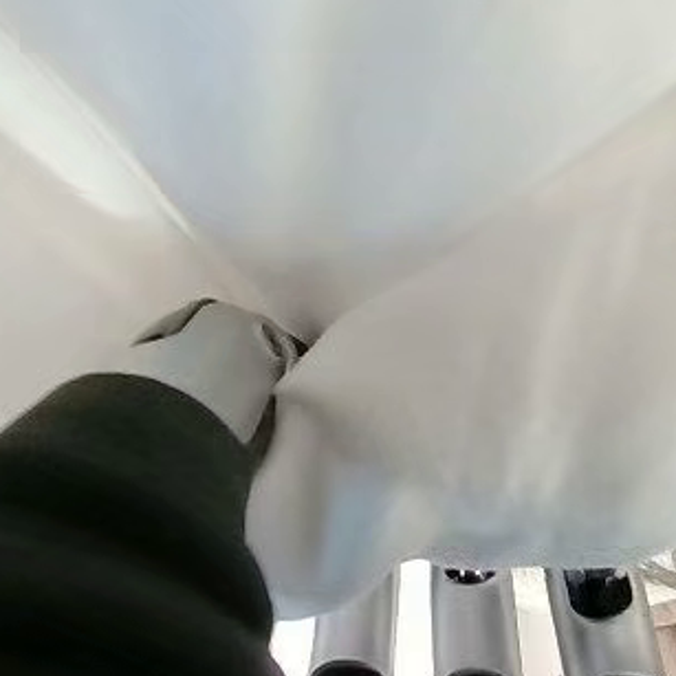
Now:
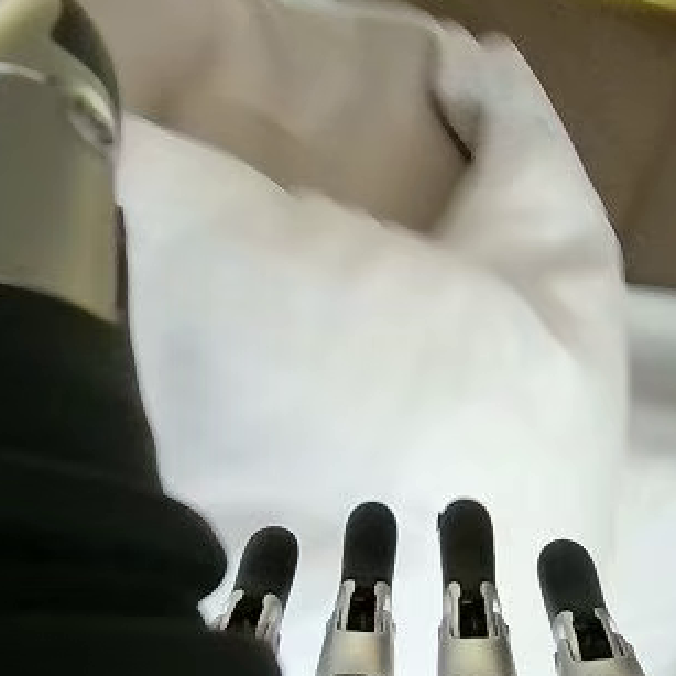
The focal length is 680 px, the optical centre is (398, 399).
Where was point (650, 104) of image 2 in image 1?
out of view
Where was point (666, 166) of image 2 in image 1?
out of view
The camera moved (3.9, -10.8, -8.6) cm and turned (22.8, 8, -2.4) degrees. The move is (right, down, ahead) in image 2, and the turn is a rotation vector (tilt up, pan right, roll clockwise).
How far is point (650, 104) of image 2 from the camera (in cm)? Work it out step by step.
In image 1: out of view, so can't triangulate
Depth ≈ 43.7 cm
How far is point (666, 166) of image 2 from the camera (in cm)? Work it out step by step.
In image 1: out of view, so can't triangulate
Depth ≈ 46.1 cm
